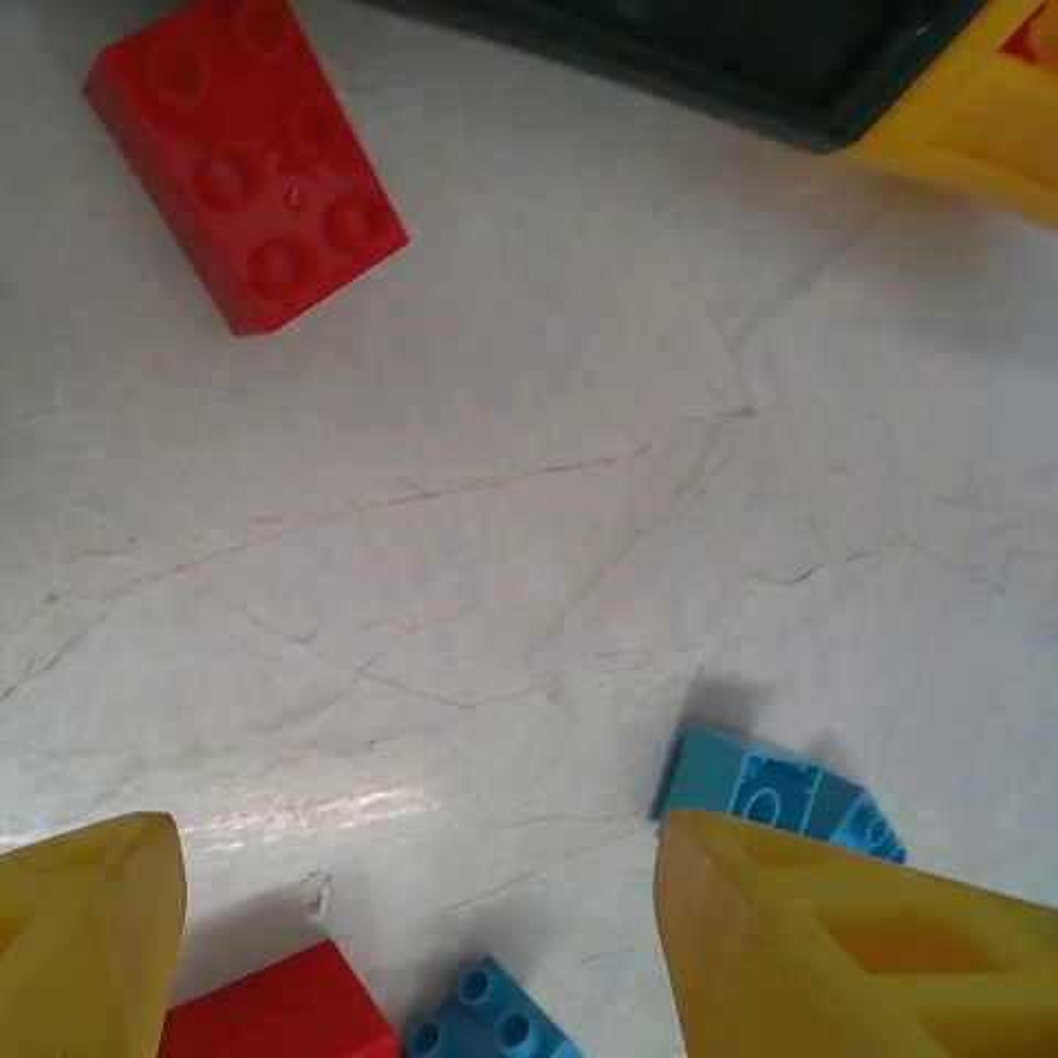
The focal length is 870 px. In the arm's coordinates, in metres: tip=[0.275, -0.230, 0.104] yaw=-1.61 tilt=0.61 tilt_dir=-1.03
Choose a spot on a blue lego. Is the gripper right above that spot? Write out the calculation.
Blue lego: at (490, 1019)
Spot straight below the gripper: (192, 665)
Gap right in the image ≈ 0.061 m
Gap up in the image ≈ -0.090 m
Image right, in the arm's axes = (cos(yaw), sin(yaw)) = (cos(-1.61), sin(-1.61)) = (-0.039, -0.999)
Image up, in the arm's axes = (-sin(yaw), cos(yaw)) = (0.999, -0.039)
Move = gap right · image right + gap up · image up = 0.061 · (-0.039, -0.999) + (-0.090) · (0.999, -0.039) = (-0.092, -0.057) m
Goal = tip + move = (0.275, -0.230) + (-0.092, -0.057) = (0.183, -0.287) m
Distance to move = √((-0.092)² + (-0.057)²) = 0.108 m
Lined up (within 0.02 m)? 0.108 ≥ 0.02, so no
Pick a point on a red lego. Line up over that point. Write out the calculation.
Red lego: at (214, 100)
Spot straight below the gripper: (192, 665)
Gap right in the image ≈ 0.001 m
Gap up in the image ≈ 0.096 m
Image right, in the arm's axes = (cos(yaw), sin(yaw)) = (cos(-1.61), sin(-1.61)) = (-0.039, -0.999)
Image up, in the arm's axes = (-sin(yaw), cos(yaw)) = (0.999, -0.039)
Move = gap right · image right + gap up · image up = 0.001 · (-0.039, -0.999) + 0.096 · (0.999, -0.039) = (0.096, -0.005) m
Goal = tip + move = (0.275, -0.230) + (0.096, -0.005) = (0.371, -0.235) m
Distance to move = √(0.096² + (-0.005)²) = 0.096 m
Lined up to begin with (within 0.02 m)? 0.096 ≥ 0.02, so no
